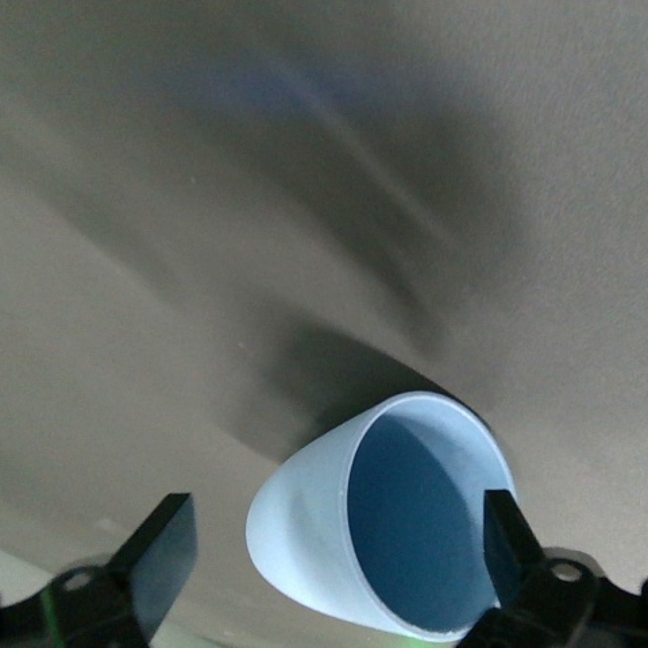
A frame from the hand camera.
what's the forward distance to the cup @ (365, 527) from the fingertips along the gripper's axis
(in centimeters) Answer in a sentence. Along where the gripper points, the separation between its tips and the cup @ (365, 527) is 6.2 cm.
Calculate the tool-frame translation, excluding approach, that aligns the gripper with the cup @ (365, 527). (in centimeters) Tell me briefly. Go 0.6 cm to the right and 3.0 cm down.
